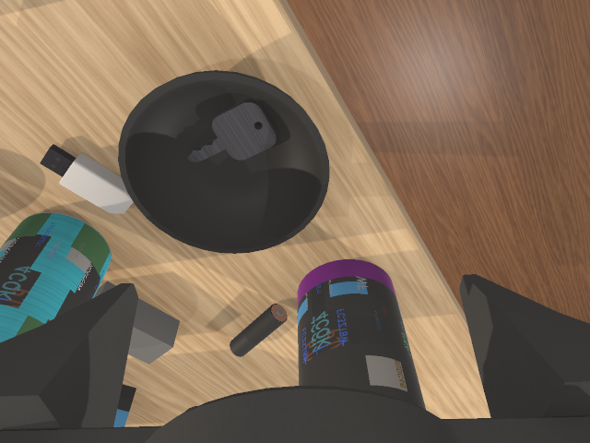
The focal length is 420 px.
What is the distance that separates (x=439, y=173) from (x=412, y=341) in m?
1.088

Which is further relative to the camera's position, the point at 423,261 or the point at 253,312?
the point at 253,312

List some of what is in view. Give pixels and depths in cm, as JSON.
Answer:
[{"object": "bowl", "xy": [221, 183], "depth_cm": 22.1}, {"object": "can", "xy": [48, 270], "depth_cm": 20.3}, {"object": "bottle", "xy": [354, 331], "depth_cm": 21.9}, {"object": "plug", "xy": [88, 180], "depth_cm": 21.3}, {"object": "key", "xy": [238, 133], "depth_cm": 19.7}, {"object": "block", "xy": [148, 330], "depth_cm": 27.3}]

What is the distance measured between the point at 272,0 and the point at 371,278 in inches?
6.24

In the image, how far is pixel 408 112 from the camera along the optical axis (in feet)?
3.888

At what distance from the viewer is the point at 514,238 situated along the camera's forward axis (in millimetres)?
1482

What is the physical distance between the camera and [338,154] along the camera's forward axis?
0.216m

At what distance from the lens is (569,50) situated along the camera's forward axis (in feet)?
3.559

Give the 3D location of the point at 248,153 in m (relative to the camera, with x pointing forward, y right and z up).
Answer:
(0.203, -0.023, 0.033)

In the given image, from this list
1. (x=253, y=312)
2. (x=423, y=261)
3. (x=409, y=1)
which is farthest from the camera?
(x=409, y=1)

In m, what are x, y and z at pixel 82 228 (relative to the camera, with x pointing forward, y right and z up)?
(0.232, -0.118, -0.004)

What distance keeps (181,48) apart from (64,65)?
0.175 ft

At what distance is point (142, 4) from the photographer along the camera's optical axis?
0.563ft

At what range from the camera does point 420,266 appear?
0.266 meters

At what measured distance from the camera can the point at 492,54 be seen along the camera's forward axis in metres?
1.090

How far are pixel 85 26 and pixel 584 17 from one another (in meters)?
1.252

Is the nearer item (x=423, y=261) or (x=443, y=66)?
(x=423, y=261)

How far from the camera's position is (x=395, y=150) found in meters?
1.261
